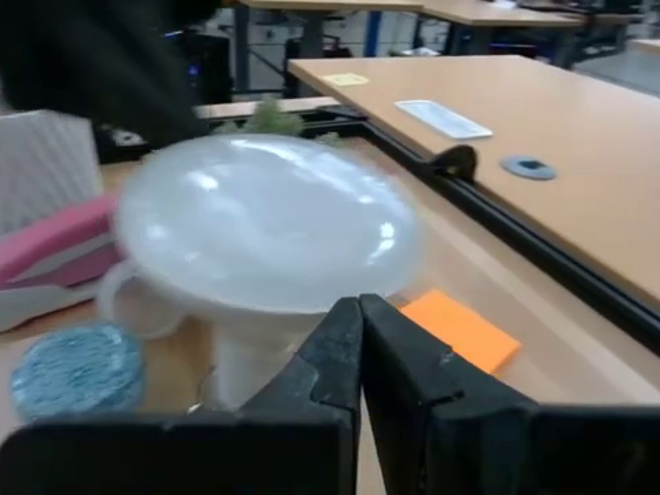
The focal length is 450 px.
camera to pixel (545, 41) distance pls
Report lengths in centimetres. 276.0 centimeters
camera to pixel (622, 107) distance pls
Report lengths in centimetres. 90.6 centimeters
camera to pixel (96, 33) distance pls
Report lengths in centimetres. 15.2 centimeters
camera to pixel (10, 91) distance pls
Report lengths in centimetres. 16.1 centimeters
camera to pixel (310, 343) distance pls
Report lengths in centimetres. 7.9 centimeters
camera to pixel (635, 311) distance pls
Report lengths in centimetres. 34.5 centimeters
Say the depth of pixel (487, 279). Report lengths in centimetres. 39.0 centimeters
